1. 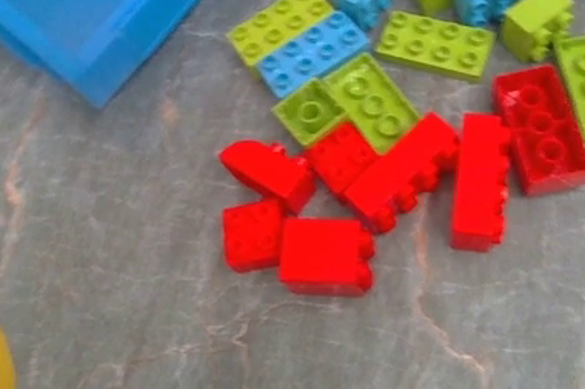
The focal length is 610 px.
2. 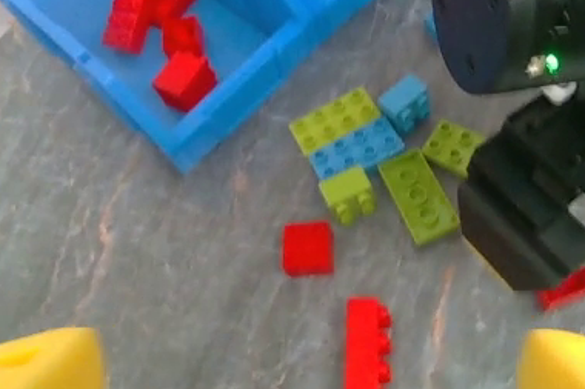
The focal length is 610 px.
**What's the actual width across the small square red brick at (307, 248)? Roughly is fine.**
0.03 m

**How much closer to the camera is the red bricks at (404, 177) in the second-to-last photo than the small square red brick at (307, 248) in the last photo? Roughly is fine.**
0.10 m

